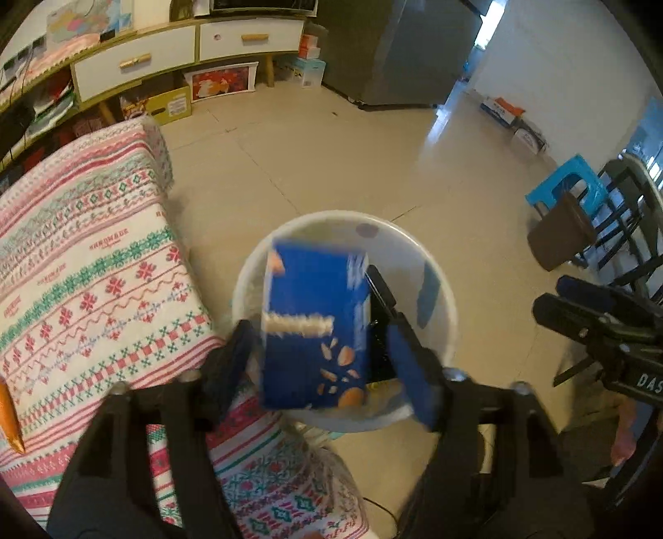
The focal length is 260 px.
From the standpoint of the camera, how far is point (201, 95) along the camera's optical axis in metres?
0.837

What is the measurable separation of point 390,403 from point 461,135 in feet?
5.169

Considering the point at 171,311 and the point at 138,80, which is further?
the point at 138,80

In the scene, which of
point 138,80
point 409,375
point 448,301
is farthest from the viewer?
point 138,80

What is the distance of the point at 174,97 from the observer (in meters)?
0.680

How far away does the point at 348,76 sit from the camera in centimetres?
97.6

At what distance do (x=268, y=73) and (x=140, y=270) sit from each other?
46.72 inches

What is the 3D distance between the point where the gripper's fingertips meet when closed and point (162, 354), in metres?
0.104

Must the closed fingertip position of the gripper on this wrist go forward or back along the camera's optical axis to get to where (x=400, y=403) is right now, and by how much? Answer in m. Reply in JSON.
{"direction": "forward", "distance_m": 0.032}

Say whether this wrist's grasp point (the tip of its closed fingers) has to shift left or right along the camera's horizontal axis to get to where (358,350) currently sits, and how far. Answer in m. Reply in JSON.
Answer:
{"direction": "right", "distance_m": 0.018}

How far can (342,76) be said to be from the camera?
1004 millimetres

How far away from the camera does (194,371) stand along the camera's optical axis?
7.4 centimetres

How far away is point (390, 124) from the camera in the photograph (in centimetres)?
102.7

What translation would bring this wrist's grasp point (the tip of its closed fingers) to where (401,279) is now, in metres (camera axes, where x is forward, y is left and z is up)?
(0.128, -0.085, 0.015)

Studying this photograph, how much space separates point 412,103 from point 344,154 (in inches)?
30.72

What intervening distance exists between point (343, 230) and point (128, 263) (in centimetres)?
19.3

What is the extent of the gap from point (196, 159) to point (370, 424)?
0.781 metres

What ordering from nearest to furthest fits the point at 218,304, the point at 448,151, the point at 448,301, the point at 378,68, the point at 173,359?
1. the point at 173,359
2. the point at 448,301
3. the point at 218,304
4. the point at 378,68
5. the point at 448,151

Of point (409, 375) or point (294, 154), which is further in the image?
point (294, 154)

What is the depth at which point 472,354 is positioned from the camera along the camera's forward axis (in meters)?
0.520

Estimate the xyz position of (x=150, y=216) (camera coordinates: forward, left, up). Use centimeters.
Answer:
(18.3, 14.8, 3.9)

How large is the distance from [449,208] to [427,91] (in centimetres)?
88.7

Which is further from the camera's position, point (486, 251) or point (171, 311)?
point (486, 251)

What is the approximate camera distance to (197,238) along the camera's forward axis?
1.748ft

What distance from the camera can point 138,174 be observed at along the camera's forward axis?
205 mm

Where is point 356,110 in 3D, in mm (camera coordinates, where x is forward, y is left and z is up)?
(1026, -164, 690)

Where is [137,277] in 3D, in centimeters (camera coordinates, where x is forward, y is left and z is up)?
(15.3, 13.6, -1.2)
